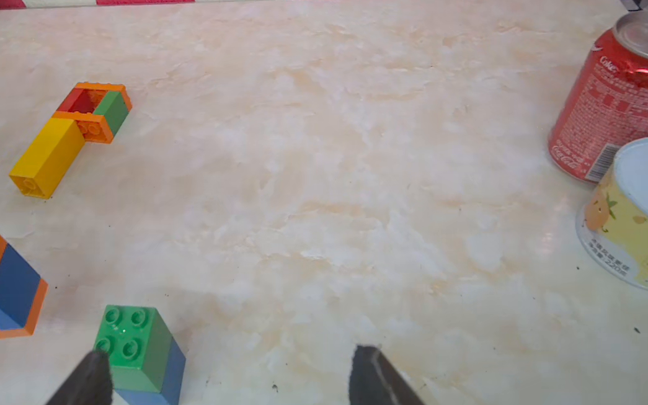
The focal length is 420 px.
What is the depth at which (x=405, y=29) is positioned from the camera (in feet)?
1.75

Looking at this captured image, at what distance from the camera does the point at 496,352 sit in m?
0.32

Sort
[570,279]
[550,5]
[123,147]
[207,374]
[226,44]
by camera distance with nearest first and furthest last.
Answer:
1. [207,374]
2. [570,279]
3. [123,147]
4. [226,44]
5. [550,5]

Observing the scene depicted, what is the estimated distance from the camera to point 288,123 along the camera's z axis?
0.43m

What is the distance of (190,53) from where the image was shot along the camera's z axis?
0.51 metres

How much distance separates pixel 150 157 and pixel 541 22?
47.5 cm

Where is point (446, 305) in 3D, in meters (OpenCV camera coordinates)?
(0.080, 0.064, 0.333)

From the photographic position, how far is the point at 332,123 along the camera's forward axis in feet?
1.43

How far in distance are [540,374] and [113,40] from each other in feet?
1.88

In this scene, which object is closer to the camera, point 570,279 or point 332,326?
point 332,326

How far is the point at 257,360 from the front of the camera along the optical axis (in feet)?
0.99

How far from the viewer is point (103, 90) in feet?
1.39

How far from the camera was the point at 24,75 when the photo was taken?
48.3 cm

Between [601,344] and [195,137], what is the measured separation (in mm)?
349

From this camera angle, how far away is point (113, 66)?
494 millimetres

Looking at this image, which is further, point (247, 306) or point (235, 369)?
point (247, 306)

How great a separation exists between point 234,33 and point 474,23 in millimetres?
298

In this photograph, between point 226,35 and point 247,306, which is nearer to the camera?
point 247,306

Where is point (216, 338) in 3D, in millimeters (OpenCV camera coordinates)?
(-80, 91, 308)

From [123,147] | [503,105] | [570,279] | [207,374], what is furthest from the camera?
[503,105]

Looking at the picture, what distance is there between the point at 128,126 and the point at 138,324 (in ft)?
0.89

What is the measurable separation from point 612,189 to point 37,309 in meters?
0.39

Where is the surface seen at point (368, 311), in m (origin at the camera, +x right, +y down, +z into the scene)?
(0.027, 0.070, 0.327)
